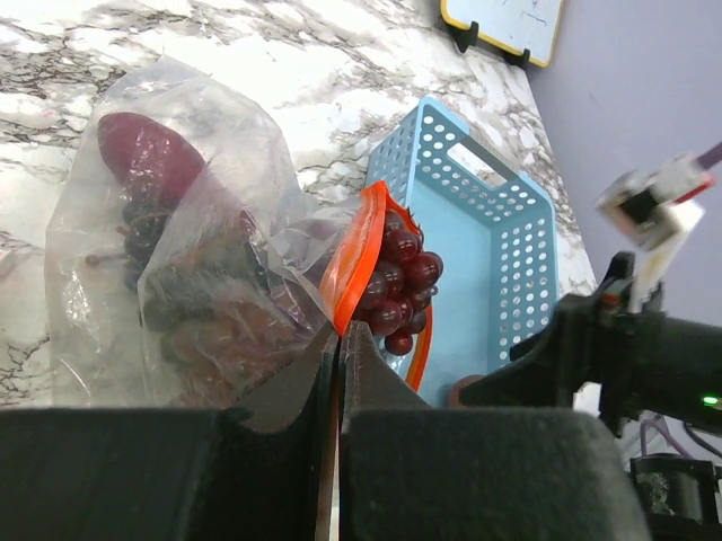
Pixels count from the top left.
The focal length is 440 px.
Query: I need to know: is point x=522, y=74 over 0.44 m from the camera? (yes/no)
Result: yes
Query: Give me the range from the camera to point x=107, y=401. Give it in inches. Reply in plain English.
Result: In this image, the depth of point x=107, y=401 is roughly 9.8 in.
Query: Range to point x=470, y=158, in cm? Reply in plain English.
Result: The camera sees point x=470, y=158 at a depth of 57.3 cm.
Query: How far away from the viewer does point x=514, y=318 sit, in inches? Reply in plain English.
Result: In this image, the depth of point x=514, y=318 is roughly 18.7 in.
